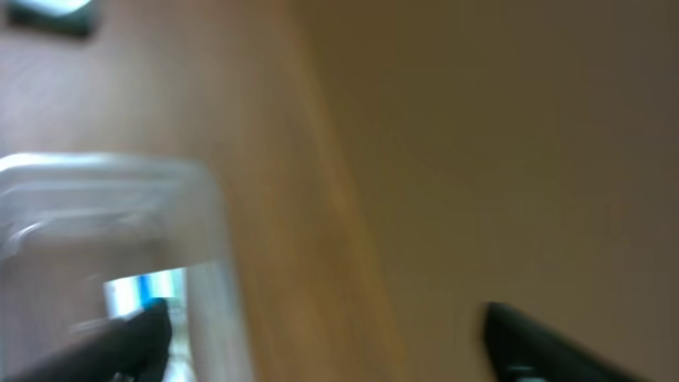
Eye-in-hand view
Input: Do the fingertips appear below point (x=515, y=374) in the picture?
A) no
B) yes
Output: A
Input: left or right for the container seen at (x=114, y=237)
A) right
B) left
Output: B
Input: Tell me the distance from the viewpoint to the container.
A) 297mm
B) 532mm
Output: A
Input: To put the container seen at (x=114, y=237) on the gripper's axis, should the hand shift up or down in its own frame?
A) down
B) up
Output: A
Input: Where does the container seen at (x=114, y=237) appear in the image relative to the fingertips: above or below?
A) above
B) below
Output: A
